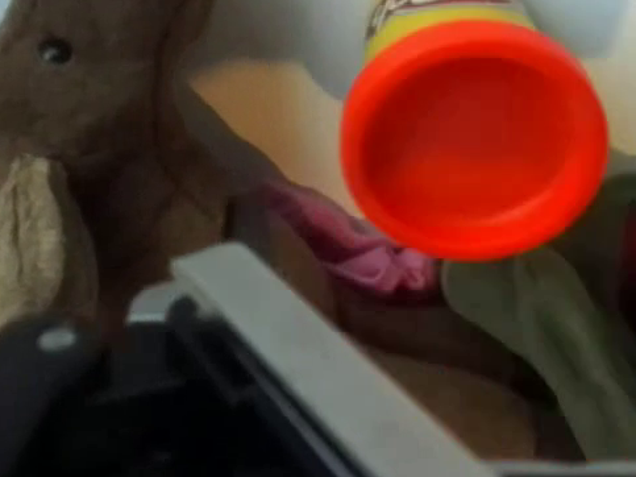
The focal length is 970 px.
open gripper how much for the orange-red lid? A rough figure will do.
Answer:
approx. 54 millimetres
